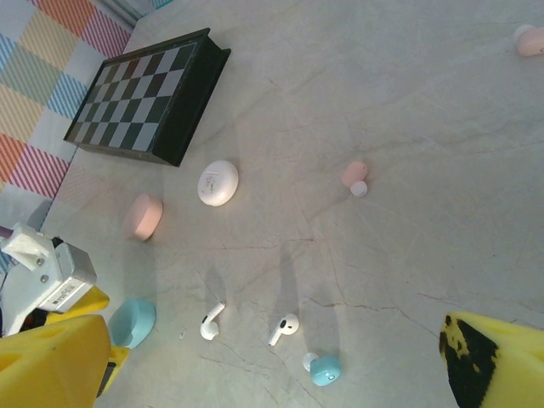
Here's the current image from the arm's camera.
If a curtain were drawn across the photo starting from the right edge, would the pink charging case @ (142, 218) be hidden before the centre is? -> no
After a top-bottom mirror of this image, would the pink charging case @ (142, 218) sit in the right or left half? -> left
